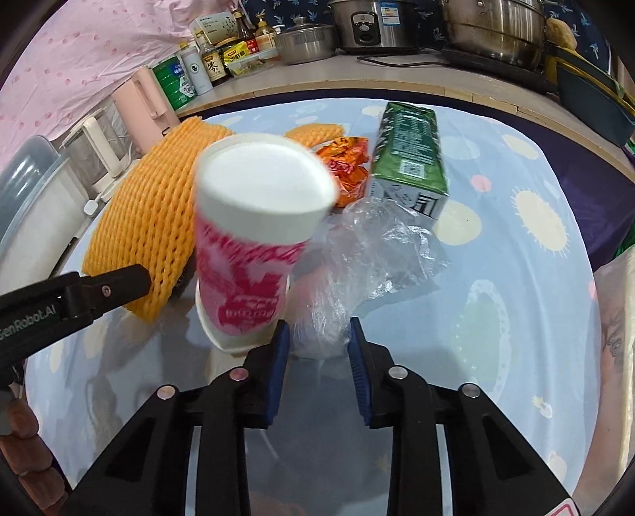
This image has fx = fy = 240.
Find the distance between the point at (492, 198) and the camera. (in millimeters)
156 mm
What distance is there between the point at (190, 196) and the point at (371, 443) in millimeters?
157 mm
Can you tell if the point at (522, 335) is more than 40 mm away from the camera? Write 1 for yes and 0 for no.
1
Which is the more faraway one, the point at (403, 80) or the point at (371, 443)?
The point at (403, 80)
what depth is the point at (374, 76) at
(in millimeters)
309 mm
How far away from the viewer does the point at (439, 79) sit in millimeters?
275 mm
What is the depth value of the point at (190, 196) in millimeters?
120 mm
